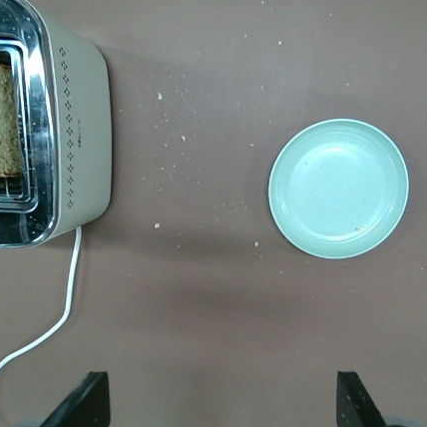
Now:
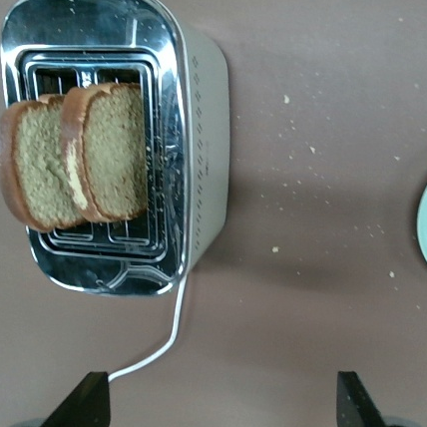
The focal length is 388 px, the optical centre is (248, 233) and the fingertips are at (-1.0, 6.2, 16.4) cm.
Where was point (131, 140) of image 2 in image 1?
[7, 111]
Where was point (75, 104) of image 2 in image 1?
out of view
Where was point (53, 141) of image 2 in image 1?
out of view
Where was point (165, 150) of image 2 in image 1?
[33, 117]
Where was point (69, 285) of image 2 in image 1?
out of view
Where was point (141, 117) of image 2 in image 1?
[14, 91]
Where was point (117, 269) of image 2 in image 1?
out of view
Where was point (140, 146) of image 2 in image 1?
[15, 117]
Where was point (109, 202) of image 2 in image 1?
out of view
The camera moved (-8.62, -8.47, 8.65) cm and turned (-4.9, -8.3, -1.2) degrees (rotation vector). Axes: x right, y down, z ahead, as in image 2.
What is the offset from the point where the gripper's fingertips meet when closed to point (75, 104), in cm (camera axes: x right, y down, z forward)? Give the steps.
Match in image 1: out of view, so can't triangulate
Depth by eye ≈ 26.1 cm
Right of the camera ≈ -11.8 cm
Down from the camera ≈ -8.8 cm
From the fingertips = (right, down, depth) - fingertips = (-11.8, -8.8, 26.1) - (-1.0, 6.2, 16.4) = (-10.8, -15.0, 9.7) cm
Between the fingers? no
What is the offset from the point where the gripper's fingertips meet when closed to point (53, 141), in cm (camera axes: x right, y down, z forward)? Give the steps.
Match in image 1: out of view, so can't triangulate
Depth by eye ≈ 30.2 cm
Right of the camera ≈ -15.3 cm
Down from the camera ≈ -7.3 cm
From the fingertips = (right, down, depth) - fingertips = (-15.3, -7.3, 30.2) - (-1.0, 6.2, 16.4) = (-14.3, -13.5, 13.8) cm
Between the fingers? no
